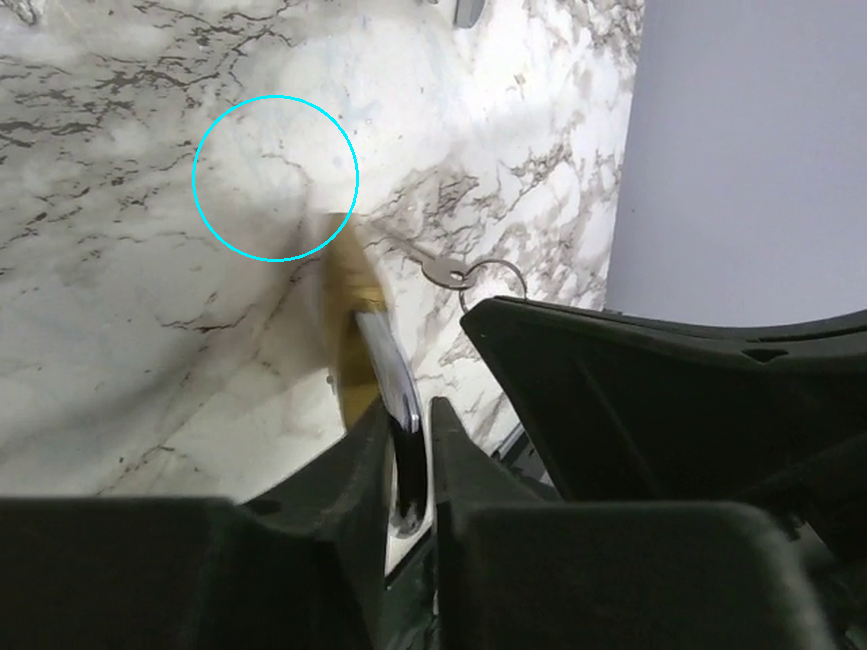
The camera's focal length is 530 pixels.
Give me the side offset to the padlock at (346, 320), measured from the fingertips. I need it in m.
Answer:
left by 0.021
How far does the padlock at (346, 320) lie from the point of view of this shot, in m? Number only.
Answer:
0.159
